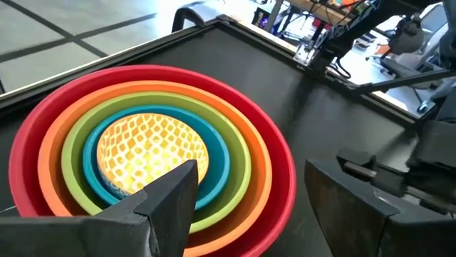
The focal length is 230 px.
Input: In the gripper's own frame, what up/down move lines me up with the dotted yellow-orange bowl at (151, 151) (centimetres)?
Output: 6 down
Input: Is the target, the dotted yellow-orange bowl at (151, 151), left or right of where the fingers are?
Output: left
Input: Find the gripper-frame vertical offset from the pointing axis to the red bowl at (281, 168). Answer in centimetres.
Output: 8 down
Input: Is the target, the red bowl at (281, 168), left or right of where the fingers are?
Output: right
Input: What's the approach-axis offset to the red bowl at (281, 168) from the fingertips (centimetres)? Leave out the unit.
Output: 14
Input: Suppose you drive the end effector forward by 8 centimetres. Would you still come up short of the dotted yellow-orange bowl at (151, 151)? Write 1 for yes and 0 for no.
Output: 1
